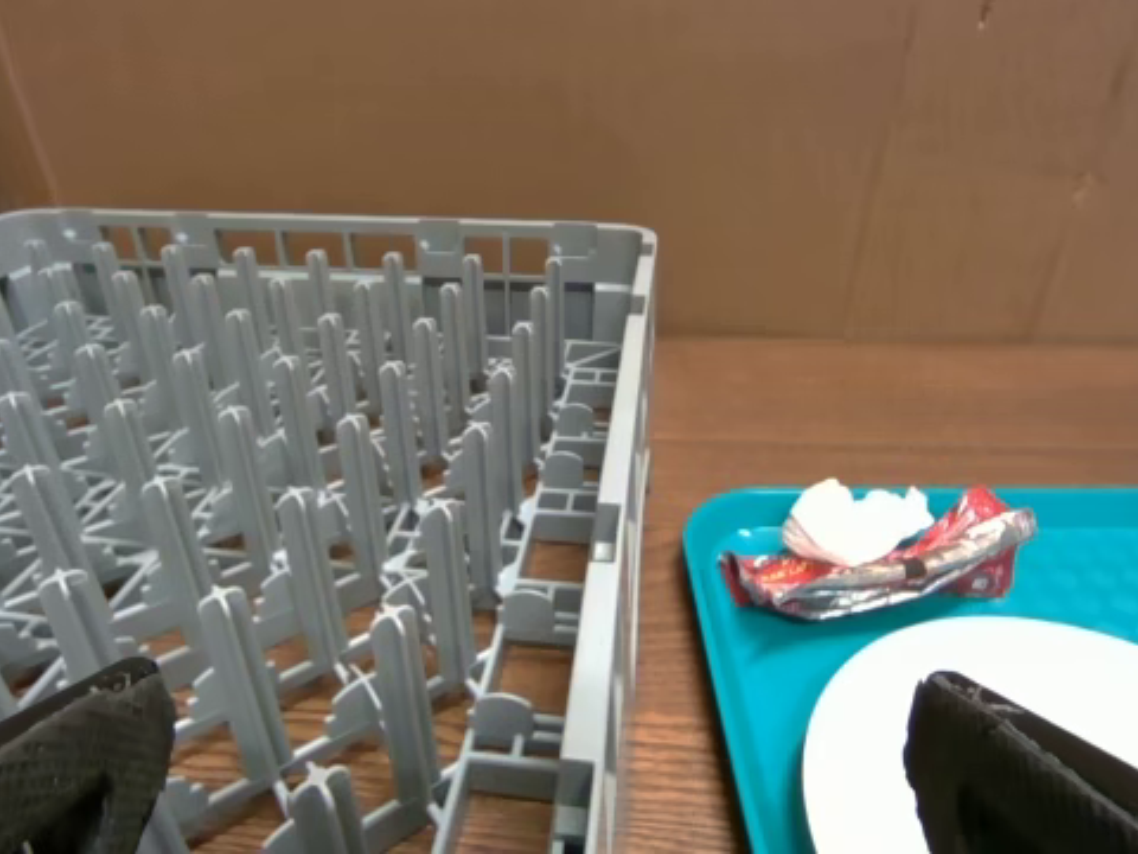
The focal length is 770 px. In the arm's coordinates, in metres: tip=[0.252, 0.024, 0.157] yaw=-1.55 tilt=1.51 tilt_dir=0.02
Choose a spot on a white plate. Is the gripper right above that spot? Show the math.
White plate: pixel (1122, 696)
Spot straight below the gripper: below the picture
Error right in the picture ≈ 0.214 m
Error up in the picture ≈ 0.131 m
Picture right, in the arm's axes = (cos(yaw), sin(yaw)) = (cos(-1.55), sin(-1.55)) = (0.021, -1.000)
Picture up, in the arm's axes = (-sin(yaw), cos(yaw)) = (1.000, 0.021)
Move = error right × picture right + error up × picture up = 0.214 × (0.021, -1.000) + 0.131 × (1.000, 0.021) = (0.135, -0.211) m
Goal = tip + move = (0.252, 0.024) + (0.135, -0.211) = (0.387, -0.187) m
Length of the move = √(0.135² + (-0.211)²) = 0.250 m
Lined up (within 0.02 m)? 0.250 ≥ 0.02, so no
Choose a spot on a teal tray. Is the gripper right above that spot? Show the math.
Teal tray: pixel (1134, 570)
Spot straight below the gripper: below the picture
Error right in the picture ≈ 0.284 m
Error up in the picture ≈ 0.219 m
Picture right, in the arm's axes = (cos(yaw), sin(yaw)) = (cos(-1.55), sin(-1.55)) = (0.021, -1.000)
Picture up, in the arm's axes = (-sin(yaw), cos(yaw)) = (1.000, 0.021)
Move = error right × picture right + error up × picture up = 0.284 × (0.021, -1.000) + 0.219 × (1.000, 0.021) = (0.225, -0.279) m
Goal = tip + move = (0.252, 0.024) + (0.225, -0.279) = (0.477, -0.255) m
Length of the move = √(0.225² + (-0.279)²) = 0.358 m
Lined up (within 0.02 m)? 0.358 ≥ 0.02, so no
